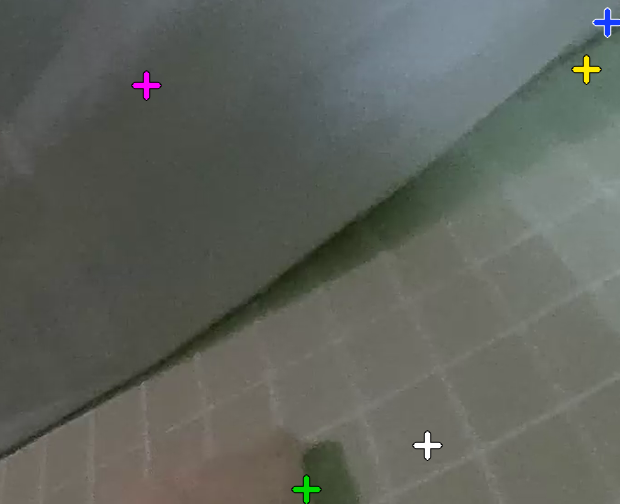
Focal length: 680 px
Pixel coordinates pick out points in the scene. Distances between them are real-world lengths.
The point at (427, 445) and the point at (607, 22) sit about 26.0 cm from each other.
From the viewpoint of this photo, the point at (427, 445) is 24.3 cm away.
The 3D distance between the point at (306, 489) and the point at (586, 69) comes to 28.1 cm.
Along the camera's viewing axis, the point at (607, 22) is 34.5 cm out.
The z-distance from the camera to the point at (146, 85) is 25.8 cm.
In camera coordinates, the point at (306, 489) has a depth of 25.2 cm.
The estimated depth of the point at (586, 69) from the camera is 36.3 cm.
